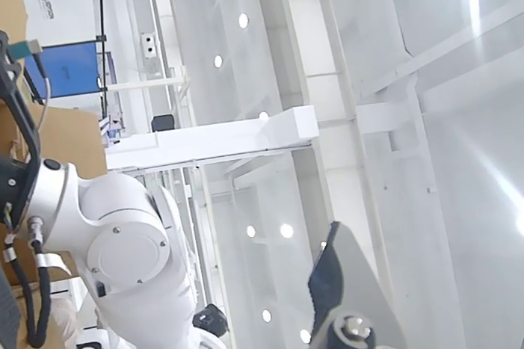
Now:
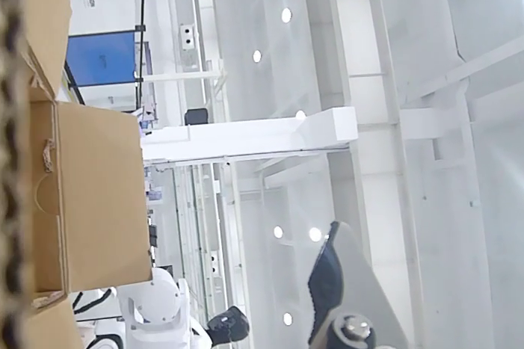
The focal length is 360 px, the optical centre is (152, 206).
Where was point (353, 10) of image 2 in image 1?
[305, 13]
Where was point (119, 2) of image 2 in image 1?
[78, 13]
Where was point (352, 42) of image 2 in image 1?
[306, 44]
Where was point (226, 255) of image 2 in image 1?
[202, 258]
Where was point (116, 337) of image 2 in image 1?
[97, 345]
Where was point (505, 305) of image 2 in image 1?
[469, 283]
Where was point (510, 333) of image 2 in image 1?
[475, 310]
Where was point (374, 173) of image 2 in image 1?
[336, 167]
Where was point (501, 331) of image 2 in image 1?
[467, 309]
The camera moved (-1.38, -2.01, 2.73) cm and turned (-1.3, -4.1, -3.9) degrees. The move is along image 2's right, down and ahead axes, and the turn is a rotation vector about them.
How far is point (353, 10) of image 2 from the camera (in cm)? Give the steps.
Same point in image 1: (305, 13)
Lens distortion: too large to triangulate
Depth by eye ≈ 477.7 cm
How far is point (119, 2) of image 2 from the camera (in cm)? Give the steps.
Same point in image 1: (78, 13)
Lens distortion: small
With the camera's turn undone = (78, 13) rotated by (1.3, 4.1, 3.9) degrees = (117, 1)
Shift in x = 117 − 119 = -2 px, too small to triangulate
Depth by eye ≈ 340.1 cm
